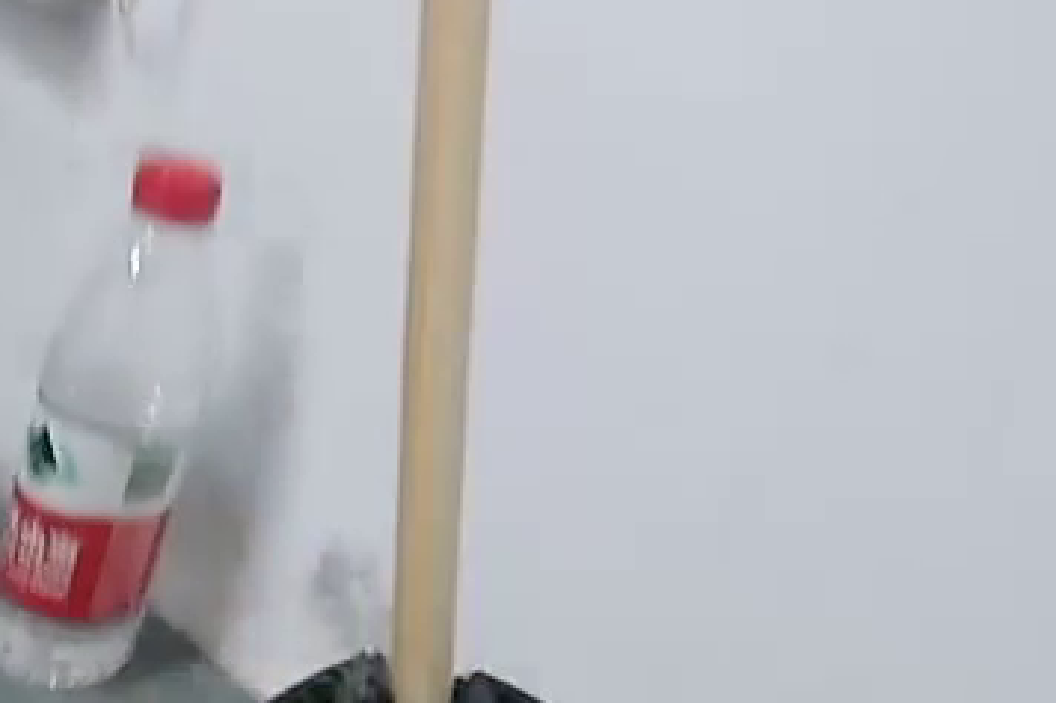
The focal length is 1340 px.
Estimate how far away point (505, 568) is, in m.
0.511
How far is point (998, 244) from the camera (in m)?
0.403
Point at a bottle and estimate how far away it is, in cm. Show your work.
Location: (132, 345)
Endpoints: (37, 401), (189, 441)
Span in pixels = sqrt((189 - 37)**2 + (441 - 401)**2) = 157 px
Real span ~ 5.8 cm
Distance from the camera = focal length * real span / span in pixels = 1340 * 5.8 / 157 = 49.5 cm
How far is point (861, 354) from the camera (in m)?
0.429
